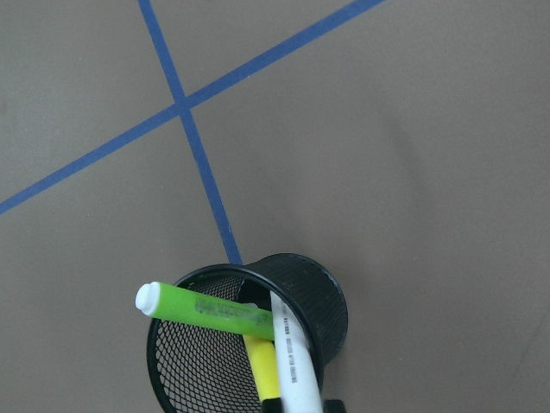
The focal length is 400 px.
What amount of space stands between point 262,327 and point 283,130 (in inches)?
5.49

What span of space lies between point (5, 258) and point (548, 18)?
0.467 metres

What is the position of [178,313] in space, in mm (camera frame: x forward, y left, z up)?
(176, 43, -47)

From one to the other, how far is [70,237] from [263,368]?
0.783 feet

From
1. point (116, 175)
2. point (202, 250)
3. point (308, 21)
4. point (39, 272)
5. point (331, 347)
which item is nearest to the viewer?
point (331, 347)

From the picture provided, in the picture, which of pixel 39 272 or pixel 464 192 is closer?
pixel 464 192

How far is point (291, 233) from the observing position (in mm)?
281

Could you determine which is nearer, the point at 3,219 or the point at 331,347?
the point at 331,347

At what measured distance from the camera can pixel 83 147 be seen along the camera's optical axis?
34.6cm

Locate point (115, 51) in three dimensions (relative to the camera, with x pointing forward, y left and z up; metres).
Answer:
(0.335, 0.133, 0.129)

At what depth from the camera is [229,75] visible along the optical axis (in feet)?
0.977

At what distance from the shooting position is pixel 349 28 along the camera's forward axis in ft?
0.875

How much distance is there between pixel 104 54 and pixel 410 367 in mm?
337

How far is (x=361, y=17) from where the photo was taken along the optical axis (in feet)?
0.866

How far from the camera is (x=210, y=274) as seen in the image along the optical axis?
216 mm

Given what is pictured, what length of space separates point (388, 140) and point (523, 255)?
104 millimetres

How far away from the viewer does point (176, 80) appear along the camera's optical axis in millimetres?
313

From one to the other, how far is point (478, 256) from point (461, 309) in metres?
0.034

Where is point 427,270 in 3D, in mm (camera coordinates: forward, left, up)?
(250, -95, -40)

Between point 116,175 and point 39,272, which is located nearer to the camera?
point 116,175

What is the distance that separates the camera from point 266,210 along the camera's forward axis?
0.943ft

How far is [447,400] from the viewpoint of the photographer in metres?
0.246

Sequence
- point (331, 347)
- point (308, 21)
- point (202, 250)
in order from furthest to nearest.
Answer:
point (202, 250) > point (308, 21) > point (331, 347)
